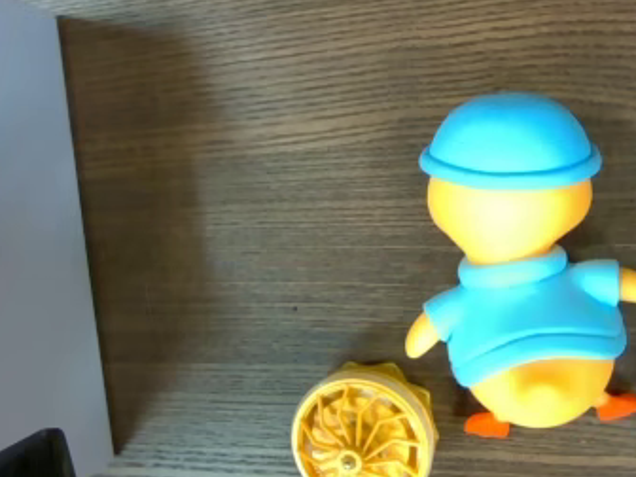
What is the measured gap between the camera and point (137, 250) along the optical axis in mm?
262

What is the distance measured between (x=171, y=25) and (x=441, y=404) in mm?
180

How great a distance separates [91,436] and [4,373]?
52 millimetres

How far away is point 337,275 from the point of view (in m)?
0.236

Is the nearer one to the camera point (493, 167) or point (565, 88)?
point (493, 167)

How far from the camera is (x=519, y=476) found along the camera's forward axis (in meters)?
0.221

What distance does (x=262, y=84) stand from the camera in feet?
0.782

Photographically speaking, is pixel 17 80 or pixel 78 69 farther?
pixel 78 69

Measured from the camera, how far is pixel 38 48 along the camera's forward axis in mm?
254

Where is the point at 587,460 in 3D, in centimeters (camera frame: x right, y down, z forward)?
(9.8, 8.1, 21.3)

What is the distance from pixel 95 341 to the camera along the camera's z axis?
0.887 feet

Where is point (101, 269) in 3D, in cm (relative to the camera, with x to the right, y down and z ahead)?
(-9.0, 1.3, 26.8)

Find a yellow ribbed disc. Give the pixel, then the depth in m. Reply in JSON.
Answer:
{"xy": [362, 440], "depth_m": 0.212}

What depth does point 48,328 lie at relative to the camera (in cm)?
24.9

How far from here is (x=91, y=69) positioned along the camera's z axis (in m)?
0.261

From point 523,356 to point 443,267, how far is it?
0.060 metres

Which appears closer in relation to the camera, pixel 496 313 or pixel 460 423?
pixel 496 313

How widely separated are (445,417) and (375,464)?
0.113 feet
